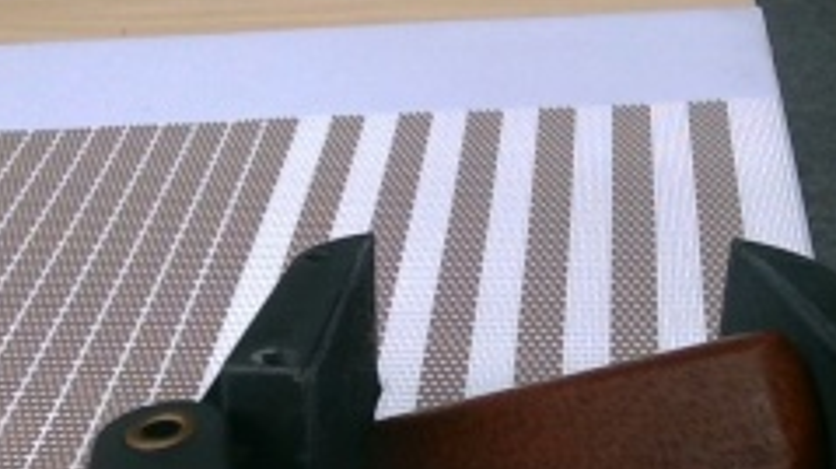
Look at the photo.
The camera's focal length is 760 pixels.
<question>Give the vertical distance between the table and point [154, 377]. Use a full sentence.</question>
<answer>Point [154, 377] is 0 mm above the table.</answer>
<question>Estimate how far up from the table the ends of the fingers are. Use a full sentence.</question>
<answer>To bring its tips level with the table, the hand must descend 71 mm.</answer>
